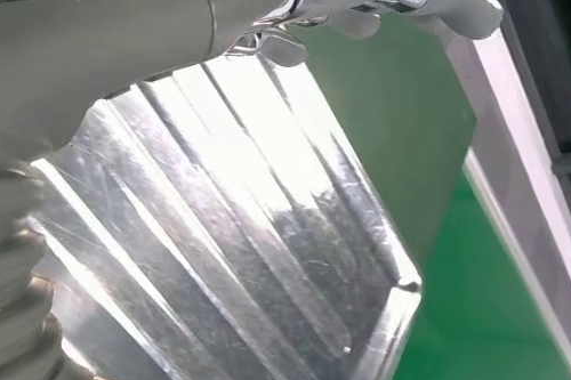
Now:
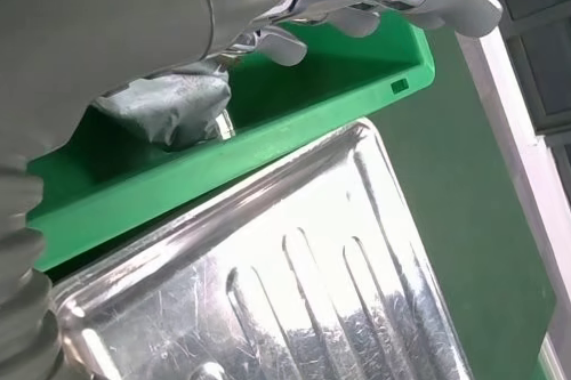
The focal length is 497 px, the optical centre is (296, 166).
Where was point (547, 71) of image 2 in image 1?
out of view
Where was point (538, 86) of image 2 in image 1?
out of view
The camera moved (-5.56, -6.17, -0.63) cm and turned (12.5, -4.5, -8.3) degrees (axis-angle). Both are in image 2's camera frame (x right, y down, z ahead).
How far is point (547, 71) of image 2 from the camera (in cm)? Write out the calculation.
Match in image 1: out of view, so can't triangulate
Estimated depth ≈ 288.8 cm
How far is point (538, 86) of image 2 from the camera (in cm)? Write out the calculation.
Match in image 1: out of view, so can't triangulate
Estimated depth ≈ 286.9 cm
